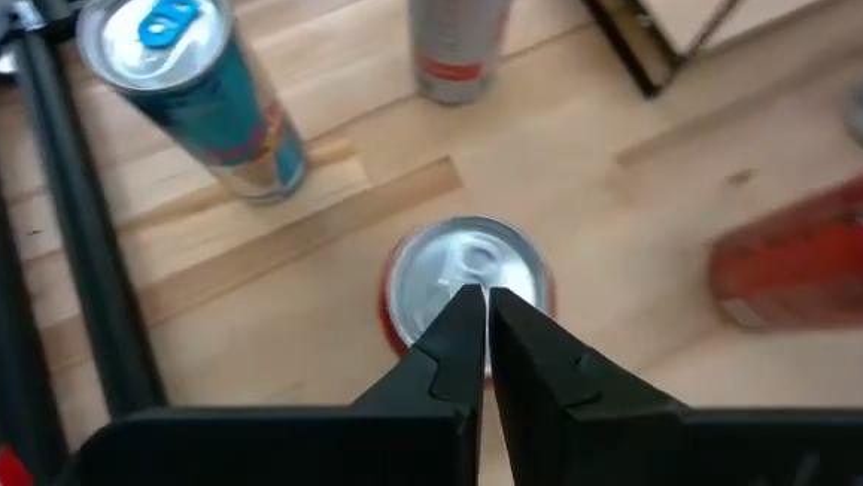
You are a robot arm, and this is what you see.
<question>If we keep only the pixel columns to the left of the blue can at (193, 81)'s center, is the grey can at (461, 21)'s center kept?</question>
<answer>no</answer>
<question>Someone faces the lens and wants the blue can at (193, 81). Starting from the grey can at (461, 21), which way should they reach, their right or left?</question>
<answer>right</answer>
